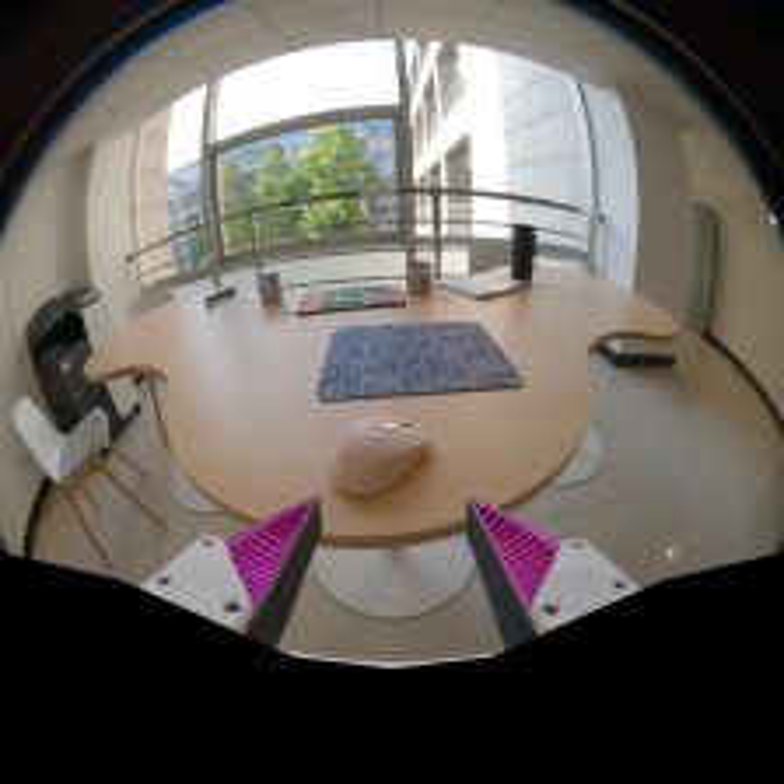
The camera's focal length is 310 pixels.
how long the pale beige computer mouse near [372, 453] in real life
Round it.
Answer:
10 centimetres
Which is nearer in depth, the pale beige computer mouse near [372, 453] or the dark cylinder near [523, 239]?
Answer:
The pale beige computer mouse
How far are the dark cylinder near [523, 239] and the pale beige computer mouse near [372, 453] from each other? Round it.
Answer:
97 centimetres
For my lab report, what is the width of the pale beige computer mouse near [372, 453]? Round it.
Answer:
7 centimetres
